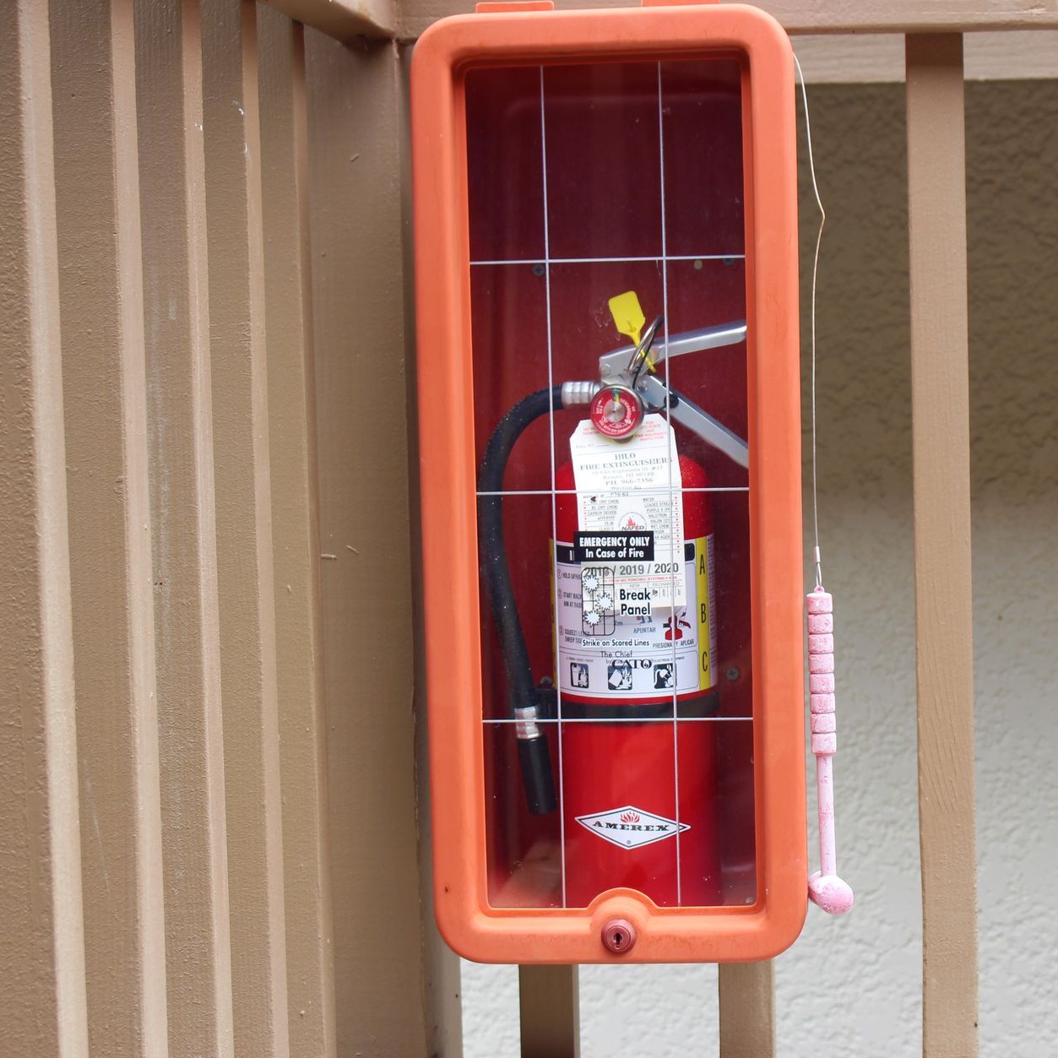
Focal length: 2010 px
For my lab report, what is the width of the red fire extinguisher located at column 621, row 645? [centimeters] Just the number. 15
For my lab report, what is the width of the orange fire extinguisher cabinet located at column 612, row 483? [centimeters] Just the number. 25
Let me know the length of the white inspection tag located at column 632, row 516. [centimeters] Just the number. 12
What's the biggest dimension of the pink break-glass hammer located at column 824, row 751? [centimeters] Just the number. 22
